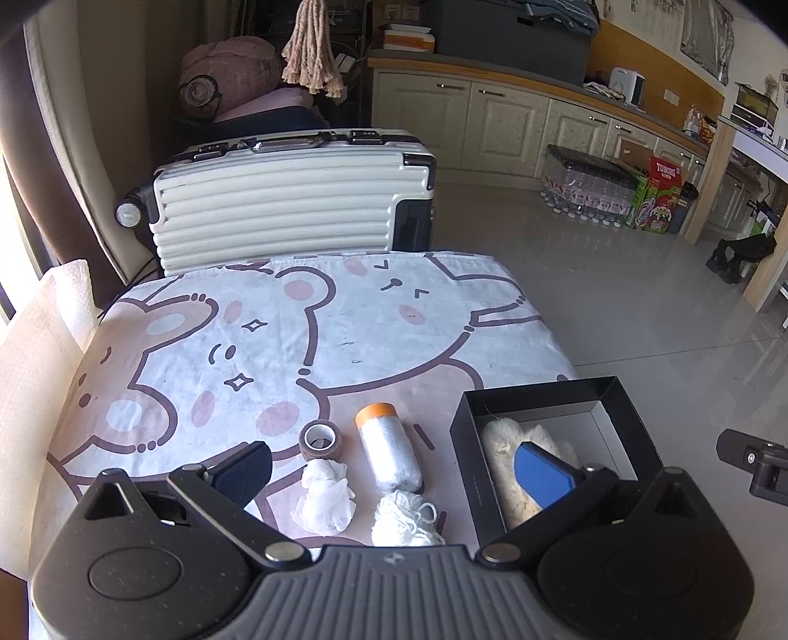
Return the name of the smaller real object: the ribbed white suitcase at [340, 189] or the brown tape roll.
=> brown tape roll
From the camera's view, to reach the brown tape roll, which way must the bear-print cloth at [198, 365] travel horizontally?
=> right
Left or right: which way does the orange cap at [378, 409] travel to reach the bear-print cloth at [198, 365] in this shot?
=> left
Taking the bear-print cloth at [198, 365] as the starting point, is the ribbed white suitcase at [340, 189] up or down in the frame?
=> up
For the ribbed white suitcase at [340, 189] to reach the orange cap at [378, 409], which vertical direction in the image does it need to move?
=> down
